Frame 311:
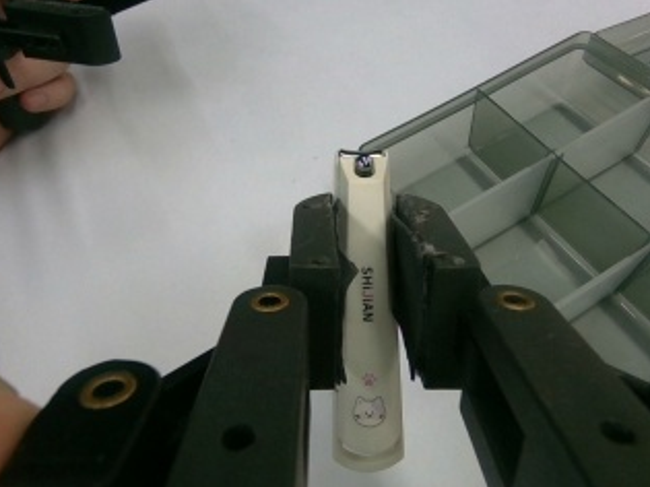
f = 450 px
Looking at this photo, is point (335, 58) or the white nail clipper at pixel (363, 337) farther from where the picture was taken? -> point (335, 58)
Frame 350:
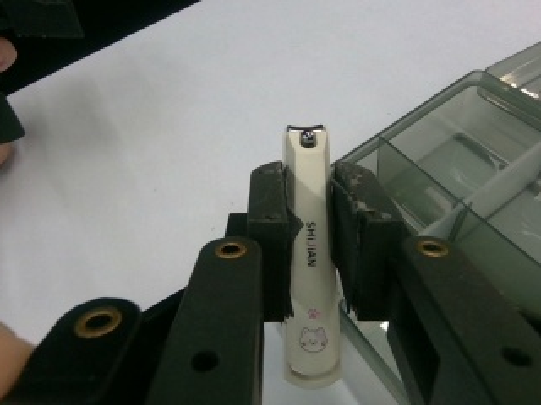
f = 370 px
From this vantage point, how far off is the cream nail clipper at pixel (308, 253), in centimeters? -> about 9.8 cm
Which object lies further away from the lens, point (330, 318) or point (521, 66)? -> point (521, 66)
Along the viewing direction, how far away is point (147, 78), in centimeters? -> about 30.0 cm
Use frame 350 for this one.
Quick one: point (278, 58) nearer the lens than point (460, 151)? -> no
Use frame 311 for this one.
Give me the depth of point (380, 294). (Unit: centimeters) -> about 9.8 cm
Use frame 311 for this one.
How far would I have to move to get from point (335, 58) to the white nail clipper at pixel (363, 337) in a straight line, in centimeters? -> about 24.0 cm
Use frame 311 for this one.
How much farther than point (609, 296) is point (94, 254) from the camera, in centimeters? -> about 5.6 cm
